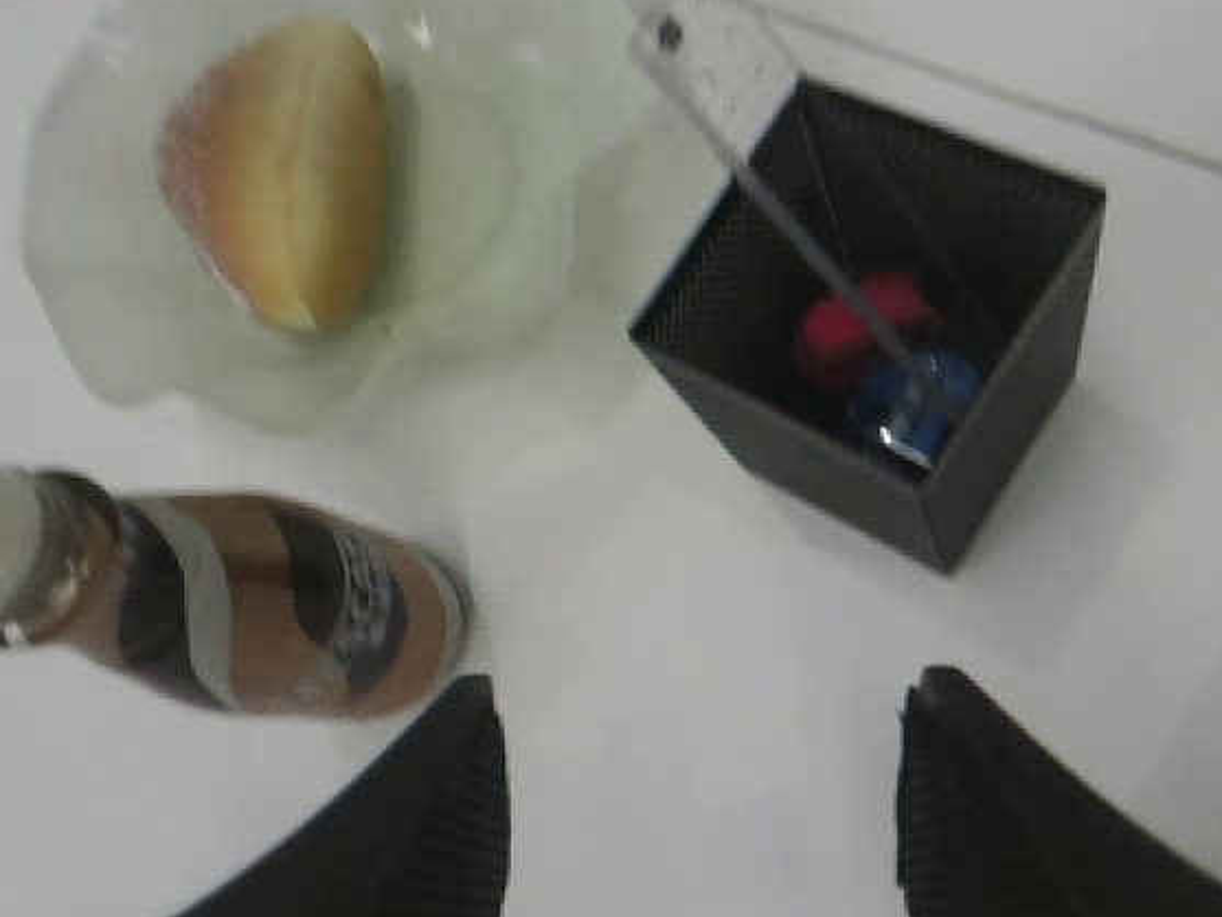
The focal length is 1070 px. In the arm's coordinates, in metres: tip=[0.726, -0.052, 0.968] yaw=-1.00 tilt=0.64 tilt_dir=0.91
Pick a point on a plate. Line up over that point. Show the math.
Plate: pixel (472, 200)
Going straight down, the gripper lands at: (847, 674)
Offset right in the image: about -0.128 m
Offset up in the image: about 0.165 m
Image right, in the arm's axes = (cos(yaw), sin(yaw)) = (cos(-1.00), sin(-1.00)) = (0.540, -0.841)
Image up, in the arm's axes = (-sin(yaw), cos(yaw)) = (0.841, 0.540)
Move = offset right * image right + offset up * image up = -0.128 * (0.540, -0.841) + 0.165 * (0.841, 0.540) = (0.070, 0.197) m
Target = tip + move = (0.726, -0.052) + (0.070, 0.197) = (0.796, 0.145) m
Length of the move = sqrt(0.070^2 + 0.197^2) = 0.209 m
Lined up before the move (within 0.02 m)? 0.209 >= 0.02, so no
